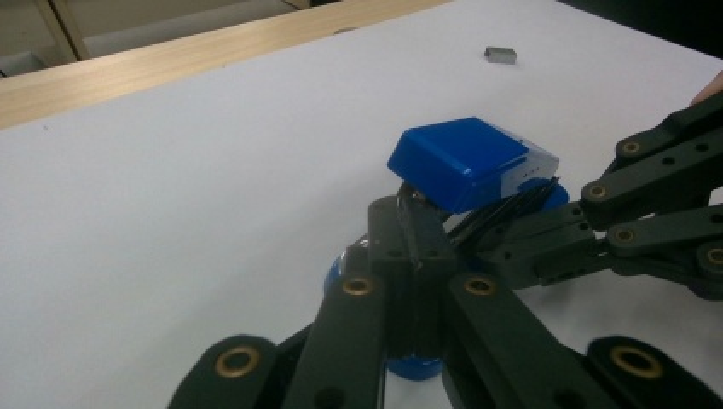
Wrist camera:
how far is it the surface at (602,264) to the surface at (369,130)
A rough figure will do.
145 mm
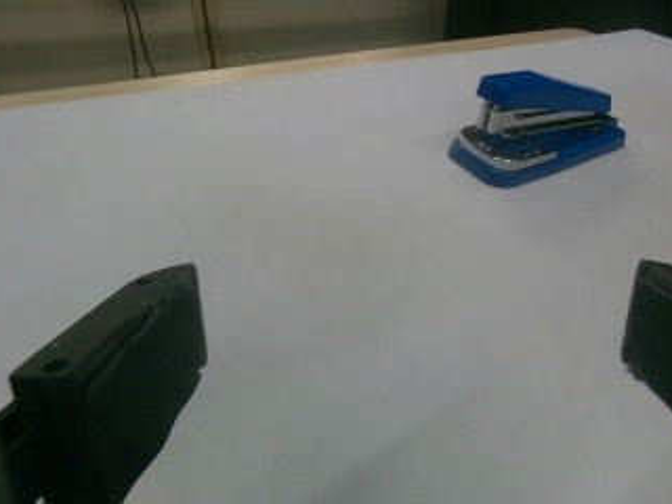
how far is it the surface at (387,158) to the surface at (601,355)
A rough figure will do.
179 mm
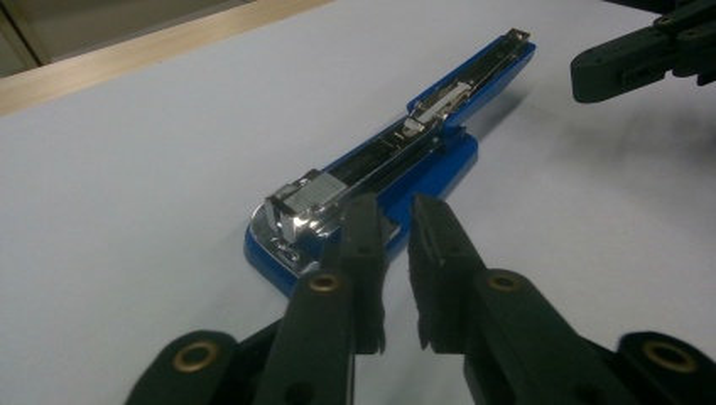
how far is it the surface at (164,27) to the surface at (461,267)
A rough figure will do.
1577 mm
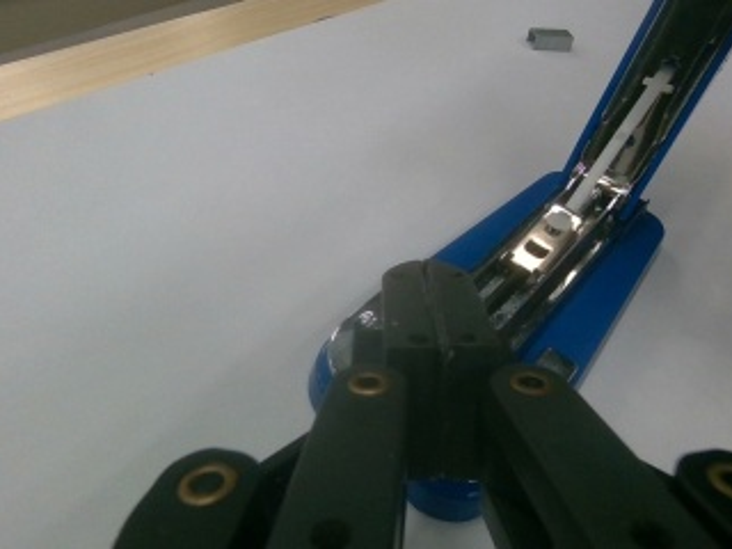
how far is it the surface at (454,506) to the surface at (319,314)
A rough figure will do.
67 mm
